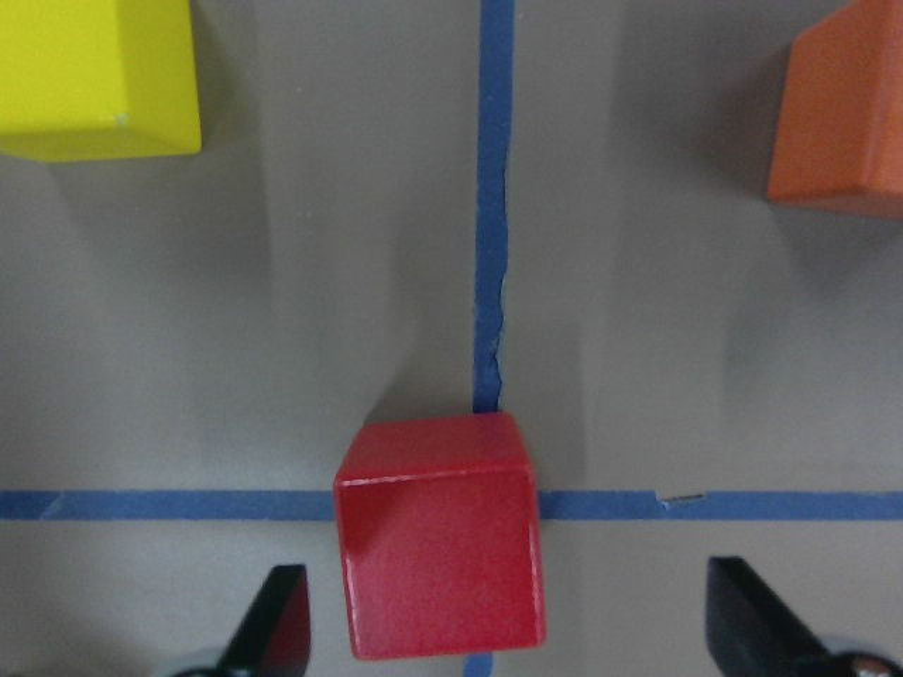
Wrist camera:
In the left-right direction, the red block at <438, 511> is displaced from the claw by 1.6 cm left.
